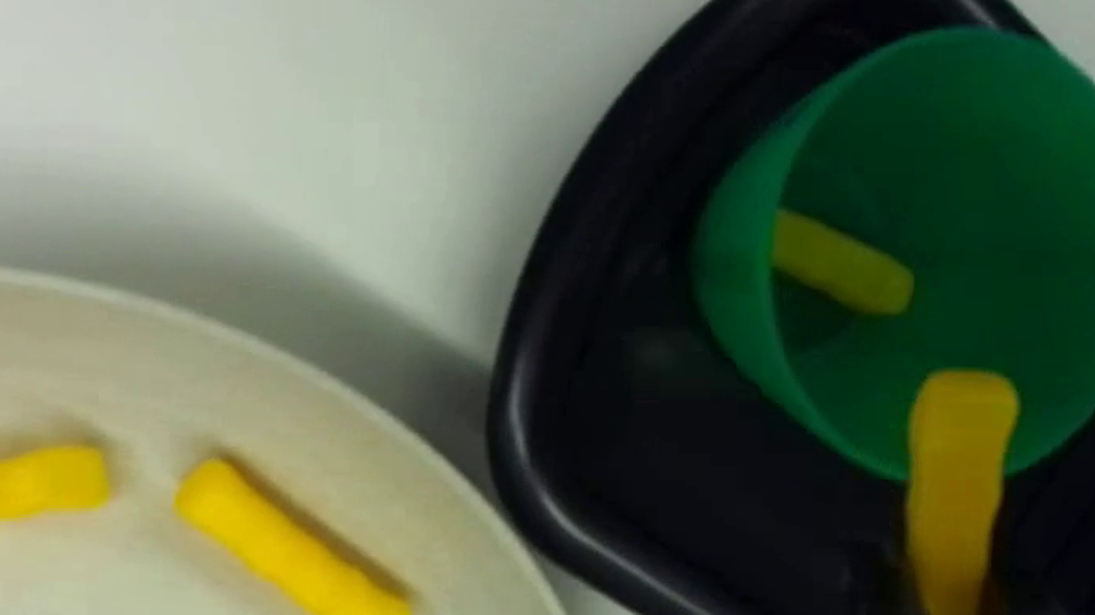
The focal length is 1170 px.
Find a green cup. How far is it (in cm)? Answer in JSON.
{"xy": [955, 153], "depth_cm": 24.1}
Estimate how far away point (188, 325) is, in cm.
20.6
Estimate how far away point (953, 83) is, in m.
0.215
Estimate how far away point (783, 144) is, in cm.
19.7
